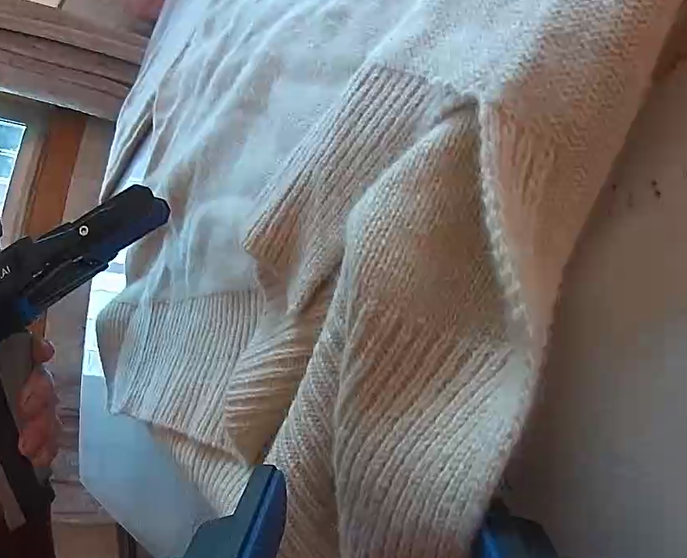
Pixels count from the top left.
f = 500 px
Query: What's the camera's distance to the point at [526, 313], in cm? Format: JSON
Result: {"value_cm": 10.4}
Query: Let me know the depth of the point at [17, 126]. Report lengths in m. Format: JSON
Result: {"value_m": 1.590}
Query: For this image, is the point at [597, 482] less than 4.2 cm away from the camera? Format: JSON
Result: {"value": false}
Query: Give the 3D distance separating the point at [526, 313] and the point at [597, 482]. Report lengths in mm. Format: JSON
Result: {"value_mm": 44}
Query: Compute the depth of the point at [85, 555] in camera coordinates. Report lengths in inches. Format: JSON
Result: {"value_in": 53.3}
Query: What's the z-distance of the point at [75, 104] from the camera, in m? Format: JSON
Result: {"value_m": 1.523}
